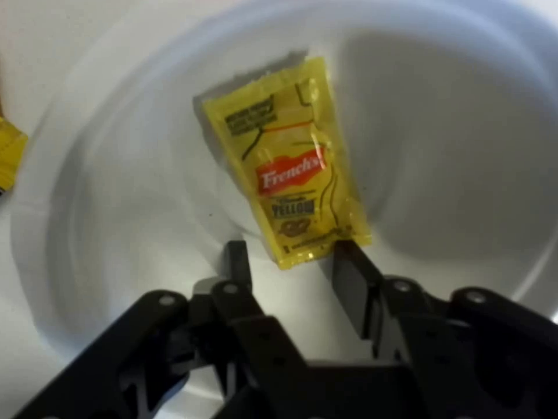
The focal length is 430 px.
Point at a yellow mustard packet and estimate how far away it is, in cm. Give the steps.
Position in the image: (274, 120)
Endpoints: (238, 182), (344, 149)
Size in the image = sqrt((344 - 238)^2 + (182 - 149)^2) = 111 px
Real size ≈ 4.0 cm
Distance from the camera = focal length * real size / size in the image = 430 * 4.0 / 111 = 15.5 cm
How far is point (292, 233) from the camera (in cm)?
16.2
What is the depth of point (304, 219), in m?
0.160
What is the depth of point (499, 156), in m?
0.158
